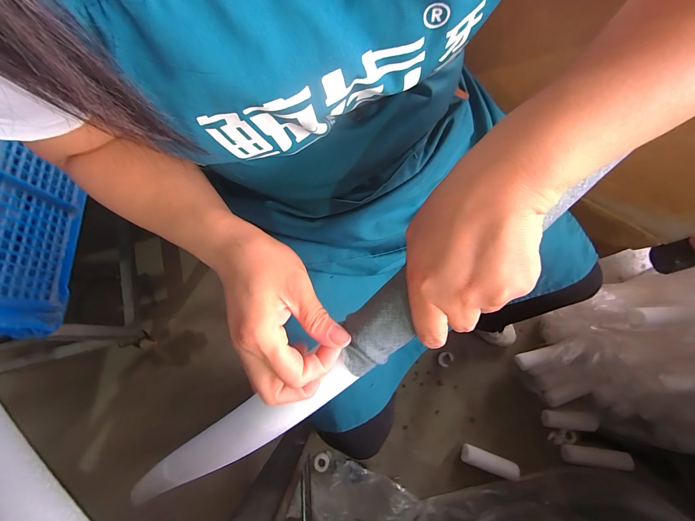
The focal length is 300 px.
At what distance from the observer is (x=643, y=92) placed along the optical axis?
14.7cm

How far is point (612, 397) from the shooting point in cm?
73.5

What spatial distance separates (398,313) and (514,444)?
877mm

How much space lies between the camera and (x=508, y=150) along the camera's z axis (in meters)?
0.162

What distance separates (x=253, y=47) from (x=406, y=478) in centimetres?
97.7

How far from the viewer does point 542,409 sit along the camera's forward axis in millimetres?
842

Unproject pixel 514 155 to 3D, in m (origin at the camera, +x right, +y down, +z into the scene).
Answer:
(0.090, -0.057, 0.161)

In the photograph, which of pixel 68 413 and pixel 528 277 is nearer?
pixel 528 277

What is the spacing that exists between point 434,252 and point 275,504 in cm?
41.6

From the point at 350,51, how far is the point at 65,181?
27.15 inches

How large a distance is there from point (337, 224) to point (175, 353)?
85.7 cm

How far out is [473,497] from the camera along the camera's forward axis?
2.562 feet

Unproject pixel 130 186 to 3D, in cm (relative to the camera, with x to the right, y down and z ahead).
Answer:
(-18.0, -6.1, 24.9)

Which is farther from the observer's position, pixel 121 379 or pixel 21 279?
pixel 121 379

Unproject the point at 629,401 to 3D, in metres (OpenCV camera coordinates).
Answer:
(0.665, 0.332, 0.706)

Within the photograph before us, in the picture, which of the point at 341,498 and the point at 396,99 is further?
the point at 341,498

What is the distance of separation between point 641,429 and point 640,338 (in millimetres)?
270

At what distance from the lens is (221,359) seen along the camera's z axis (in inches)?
35.37

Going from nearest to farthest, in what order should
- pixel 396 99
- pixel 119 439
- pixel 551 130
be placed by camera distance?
pixel 551 130 → pixel 396 99 → pixel 119 439

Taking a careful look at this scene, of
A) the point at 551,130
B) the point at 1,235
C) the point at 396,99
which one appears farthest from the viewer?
the point at 1,235

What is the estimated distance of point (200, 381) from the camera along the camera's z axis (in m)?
0.873

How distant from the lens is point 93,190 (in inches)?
10.51

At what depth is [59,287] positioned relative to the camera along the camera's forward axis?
563 millimetres
